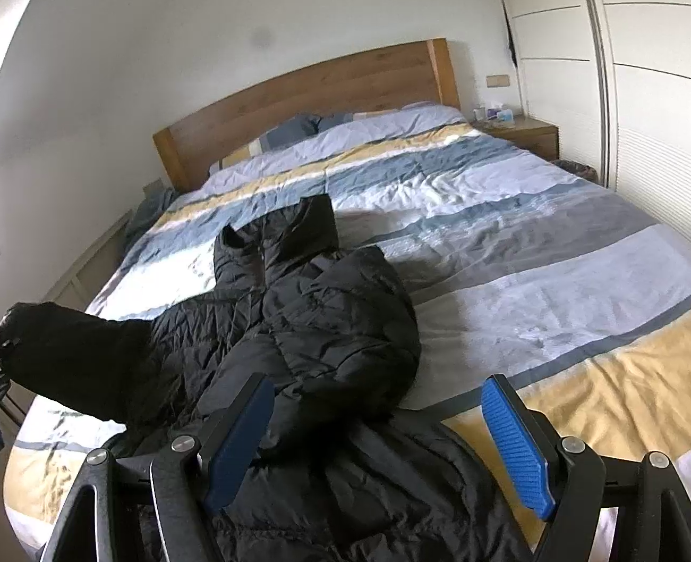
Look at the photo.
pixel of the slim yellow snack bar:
slim yellow snack bar not found
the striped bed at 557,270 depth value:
0.4 m
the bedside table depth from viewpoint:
1.5 m
